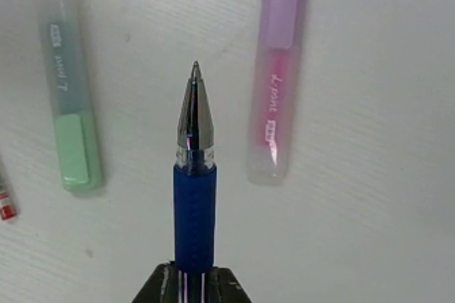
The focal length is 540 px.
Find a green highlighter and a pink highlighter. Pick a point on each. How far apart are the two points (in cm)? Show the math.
Green highlighter: pixel (57, 6), depth ≈ 31.0 cm
Pink highlighter: pixel (276, 64), depth ≈ 29.9 cm
Offset across the image ≈ 13.1 cm
Depth offset = 31.0 - 29.9 = 1.1 cm
Distance = √(offset across the image² + depth offset²) = √(13.1² + 1.1²) = 13.1 cm
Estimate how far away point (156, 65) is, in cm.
31.5
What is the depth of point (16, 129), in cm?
32.5
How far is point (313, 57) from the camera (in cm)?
30.9
